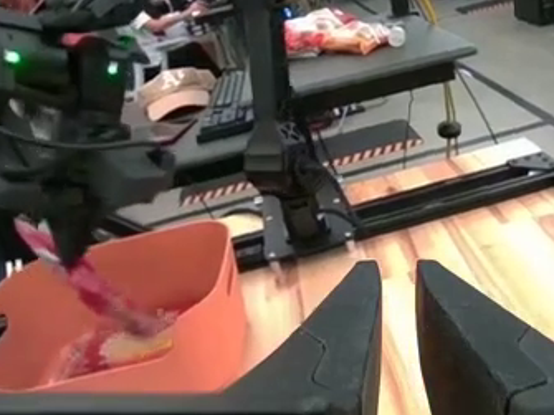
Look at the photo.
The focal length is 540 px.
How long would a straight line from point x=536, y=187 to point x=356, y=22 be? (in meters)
0.655

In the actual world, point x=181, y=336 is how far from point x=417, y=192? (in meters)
0.431

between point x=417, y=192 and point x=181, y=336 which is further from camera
point x=417, y=192

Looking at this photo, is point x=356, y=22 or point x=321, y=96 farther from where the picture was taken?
point x=356, y=22

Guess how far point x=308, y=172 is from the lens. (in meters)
0.712

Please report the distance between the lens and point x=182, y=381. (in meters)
0.561

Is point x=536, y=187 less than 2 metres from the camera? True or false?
True.

